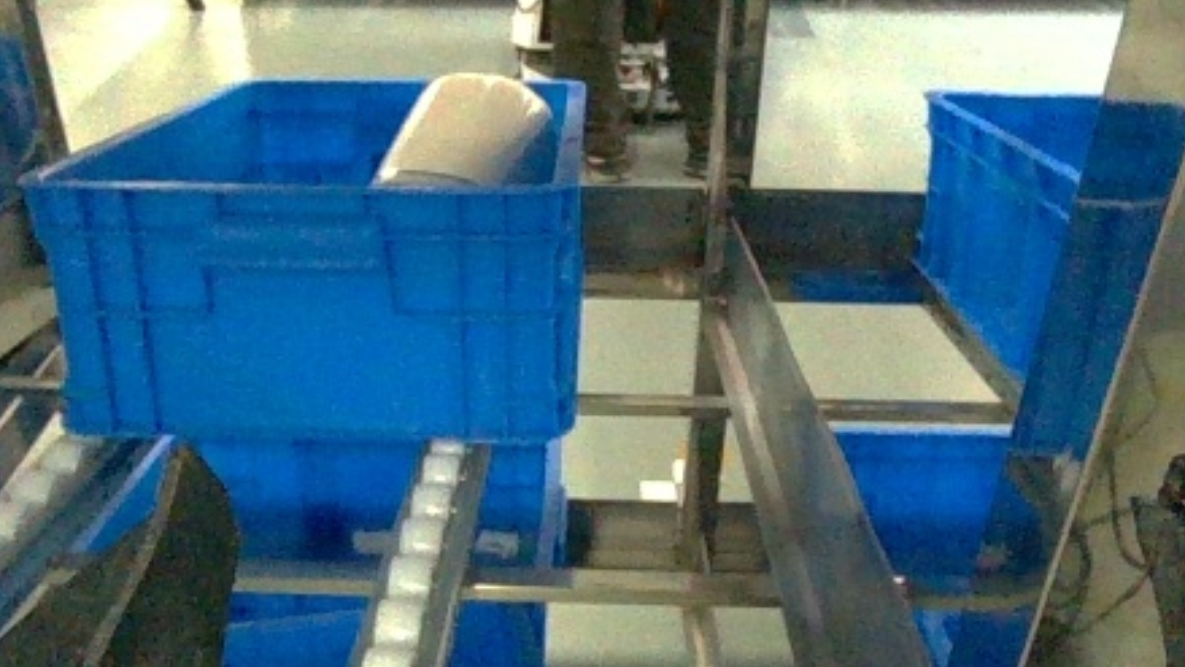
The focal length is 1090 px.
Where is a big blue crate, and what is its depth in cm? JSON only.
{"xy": [255, 295], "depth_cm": 62.8}
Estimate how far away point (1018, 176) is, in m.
0.79
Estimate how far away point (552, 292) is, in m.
0.63
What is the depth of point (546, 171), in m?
0.90
